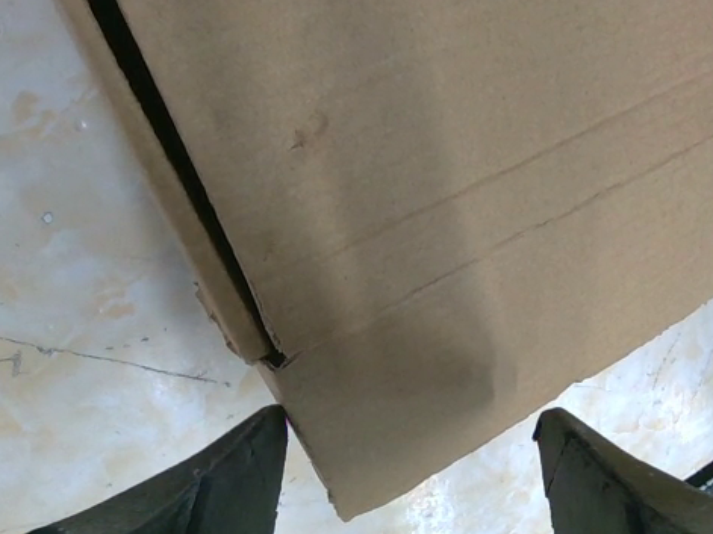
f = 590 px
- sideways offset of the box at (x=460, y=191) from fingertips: right by 8 mm
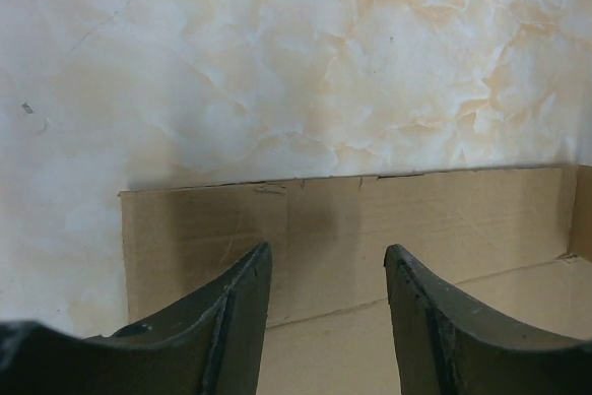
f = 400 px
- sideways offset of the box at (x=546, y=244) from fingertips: right by 131 mm
